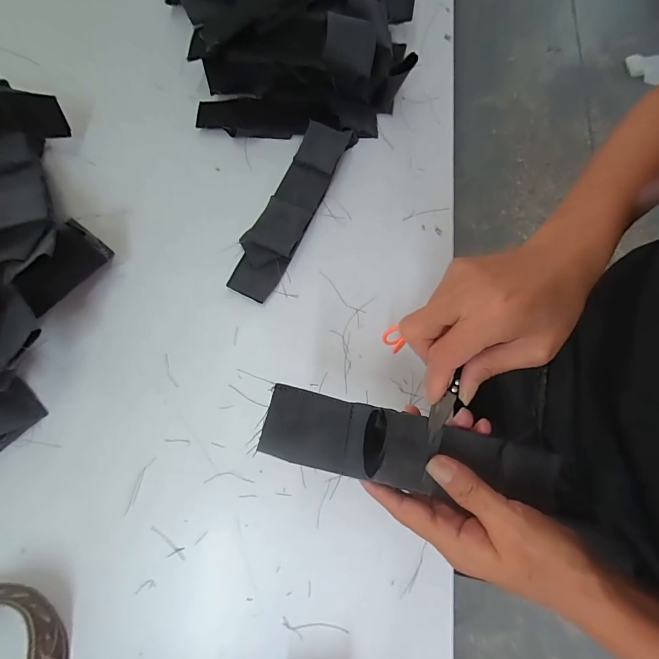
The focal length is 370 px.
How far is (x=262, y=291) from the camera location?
368mm

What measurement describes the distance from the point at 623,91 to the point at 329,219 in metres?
1.660

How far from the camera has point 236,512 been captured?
0.321 meters

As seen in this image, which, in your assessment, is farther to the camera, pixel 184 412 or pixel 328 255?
pixel 328 255

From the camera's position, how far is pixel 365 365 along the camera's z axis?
1.164ft

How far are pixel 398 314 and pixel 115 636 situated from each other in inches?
14.10

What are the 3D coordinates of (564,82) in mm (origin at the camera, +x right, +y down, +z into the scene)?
(864, -906, 1368)

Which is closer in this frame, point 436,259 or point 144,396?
point 144,396

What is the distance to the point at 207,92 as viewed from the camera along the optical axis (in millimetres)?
421

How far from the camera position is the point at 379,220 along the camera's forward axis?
39.6 cm

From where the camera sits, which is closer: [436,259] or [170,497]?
[170,497]

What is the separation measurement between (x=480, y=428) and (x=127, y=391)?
0.992ft

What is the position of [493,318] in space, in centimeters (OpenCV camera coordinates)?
(8.7, -0.6, 19.7)

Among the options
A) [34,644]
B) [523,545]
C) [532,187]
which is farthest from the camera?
[532,187]

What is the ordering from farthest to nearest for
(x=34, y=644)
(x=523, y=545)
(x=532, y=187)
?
(x=532, y=187), (x=34, y=644), (x=523, y=545)

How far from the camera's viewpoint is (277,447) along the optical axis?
22.3 centimetres

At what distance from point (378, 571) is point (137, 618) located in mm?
197

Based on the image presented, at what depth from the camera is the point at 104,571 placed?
0.305 meters

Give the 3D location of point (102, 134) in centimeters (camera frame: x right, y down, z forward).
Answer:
(-25.8, -22.1, 42.3)

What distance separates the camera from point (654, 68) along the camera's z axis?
1.437 metres

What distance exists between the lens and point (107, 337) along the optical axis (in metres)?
0.355

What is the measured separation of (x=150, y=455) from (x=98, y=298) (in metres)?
0.160

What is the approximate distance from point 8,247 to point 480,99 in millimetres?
1497
